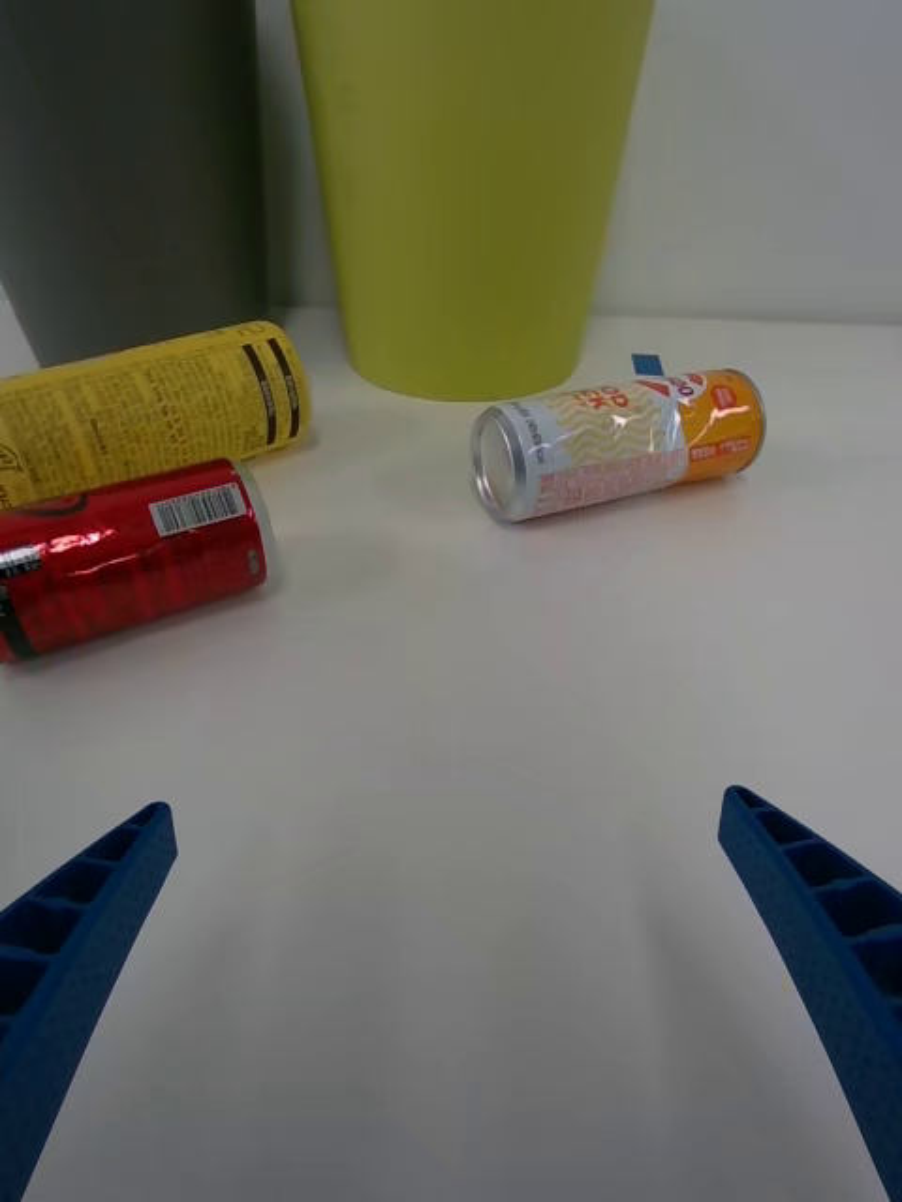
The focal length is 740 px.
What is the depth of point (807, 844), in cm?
12.3
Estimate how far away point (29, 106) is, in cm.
33.8
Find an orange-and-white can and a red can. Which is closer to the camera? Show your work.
Orange-and-white can: pixel (517, 461), depth ≈ 31.2 cm
Red can: pixel (83, 566), depth ≈ 24.9 cm
Comparison: 24.9 < 31.2
Closer: red can
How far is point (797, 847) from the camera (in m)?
0.123
